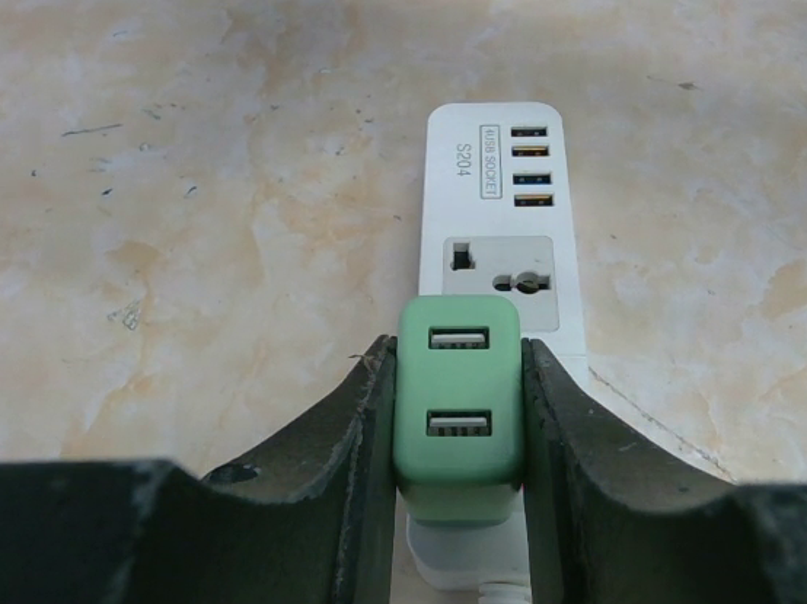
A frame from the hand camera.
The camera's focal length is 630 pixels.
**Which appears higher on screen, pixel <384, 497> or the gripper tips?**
the gripper tips

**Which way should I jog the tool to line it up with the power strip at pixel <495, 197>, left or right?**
right

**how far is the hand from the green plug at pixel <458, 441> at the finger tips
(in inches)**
approximately 1.3 in

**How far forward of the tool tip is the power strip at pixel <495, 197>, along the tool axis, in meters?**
approximately 0.072 m

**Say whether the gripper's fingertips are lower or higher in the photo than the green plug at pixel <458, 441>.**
higher

